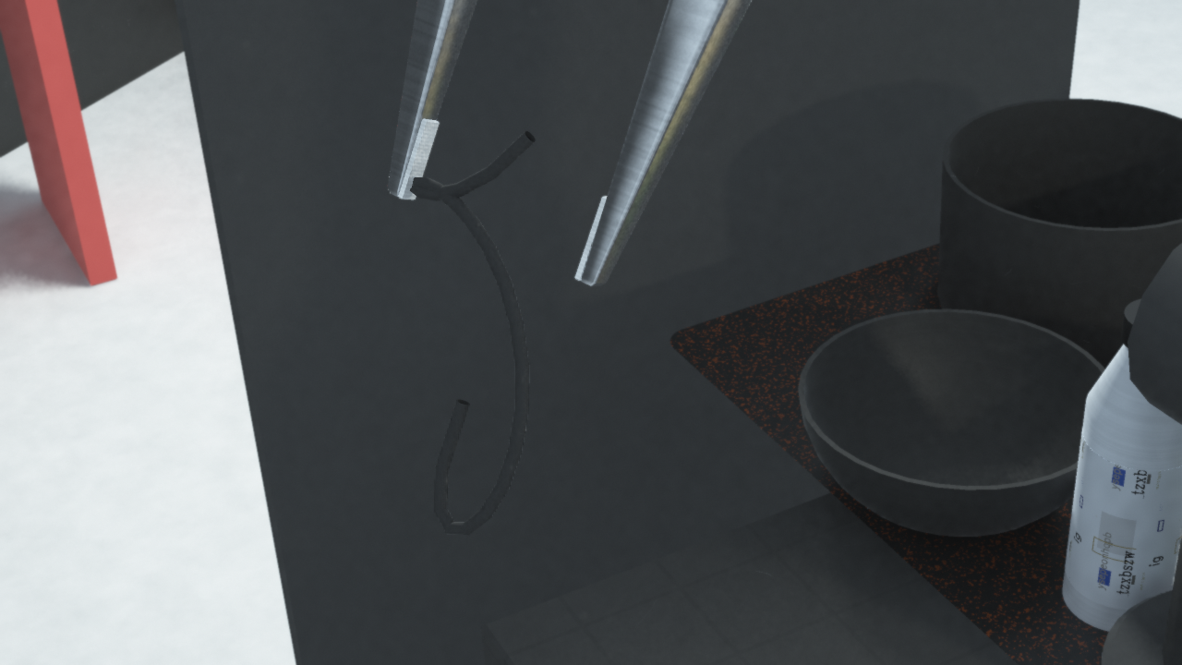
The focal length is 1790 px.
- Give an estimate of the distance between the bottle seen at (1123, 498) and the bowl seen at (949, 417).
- Approx. 183 mm
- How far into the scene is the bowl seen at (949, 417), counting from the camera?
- Approx. 989 mm
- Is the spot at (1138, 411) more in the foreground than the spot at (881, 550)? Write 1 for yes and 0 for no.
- 1
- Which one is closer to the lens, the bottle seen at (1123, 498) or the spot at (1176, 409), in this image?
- The spot at (1176, 409)
